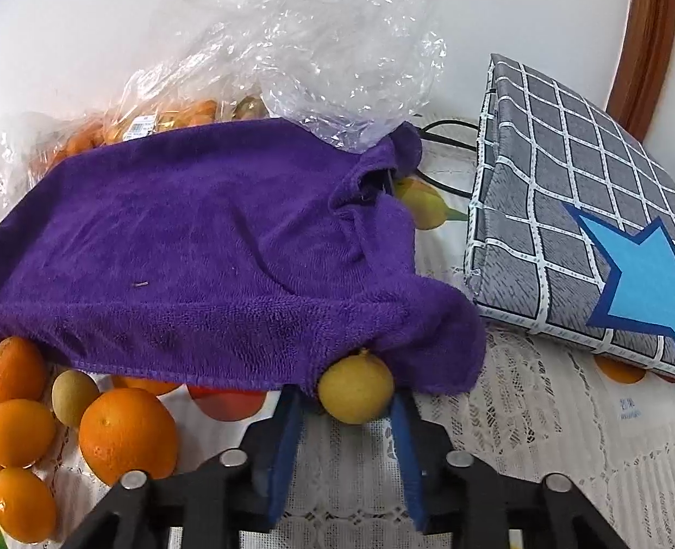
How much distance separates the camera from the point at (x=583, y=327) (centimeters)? The point at (x=583, y=327) sits about 12.3 centimeters away.
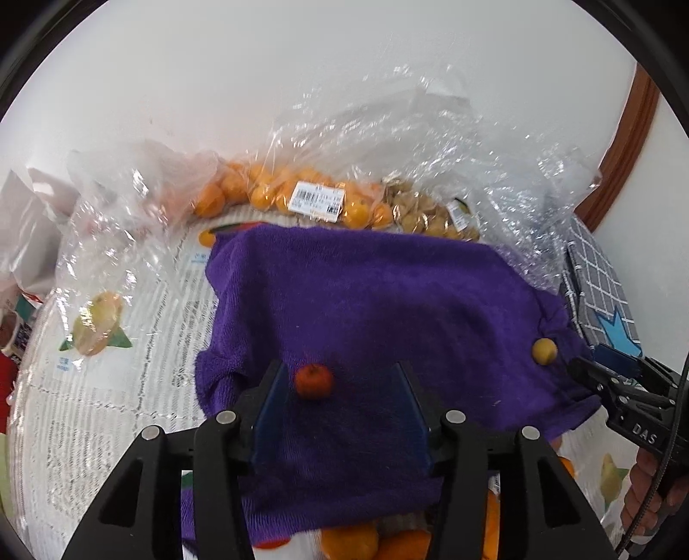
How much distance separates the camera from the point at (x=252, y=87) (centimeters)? The point at (x=252, y=87) sits about 23.8 centimeters away.
